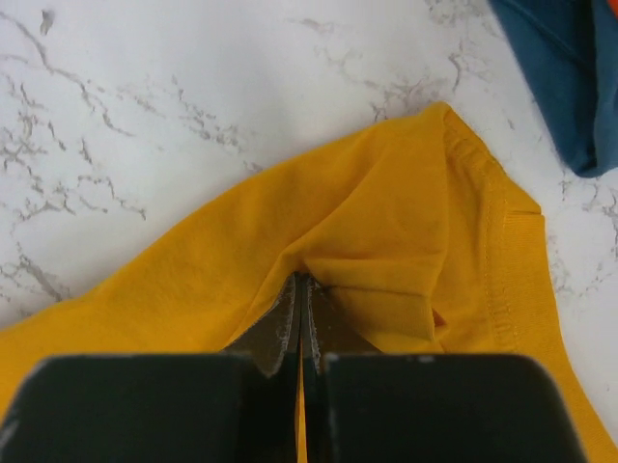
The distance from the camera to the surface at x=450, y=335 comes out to 15.1 centimeters.
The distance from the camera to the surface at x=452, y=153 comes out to 14.7 centimeters.
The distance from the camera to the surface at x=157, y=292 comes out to 14.9 centimeters.
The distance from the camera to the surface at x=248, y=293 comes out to 15.2 centimeters.
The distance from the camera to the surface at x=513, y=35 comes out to 14.6 centimeters.
